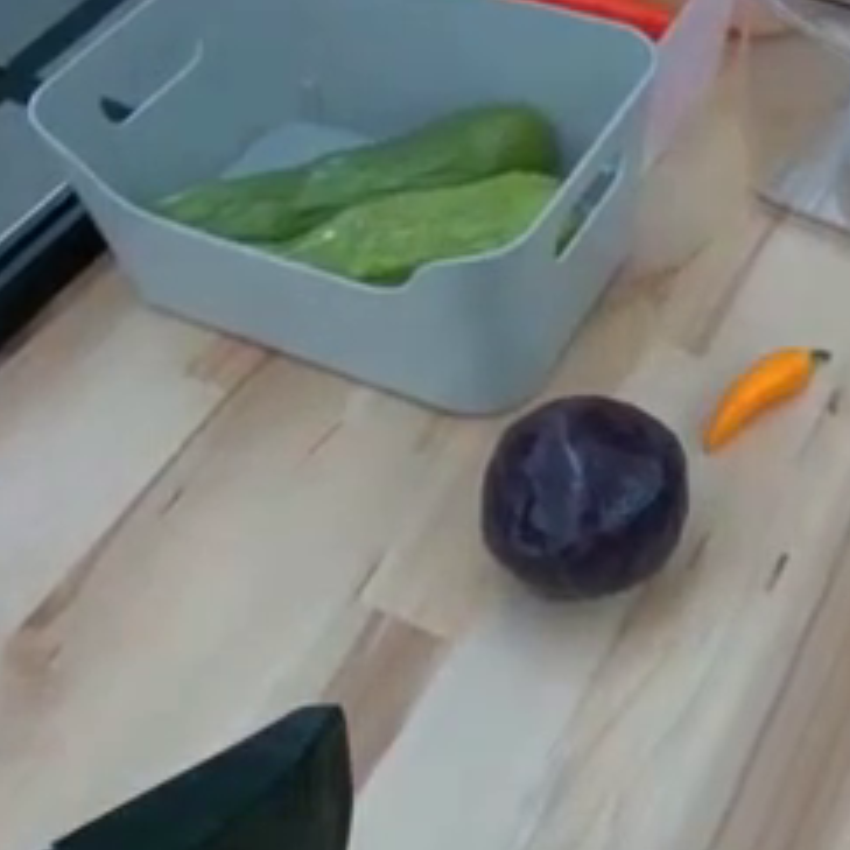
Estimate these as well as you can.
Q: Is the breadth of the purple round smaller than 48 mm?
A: No.
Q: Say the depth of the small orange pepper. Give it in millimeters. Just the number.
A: 405
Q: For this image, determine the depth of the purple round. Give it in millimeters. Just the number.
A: 331
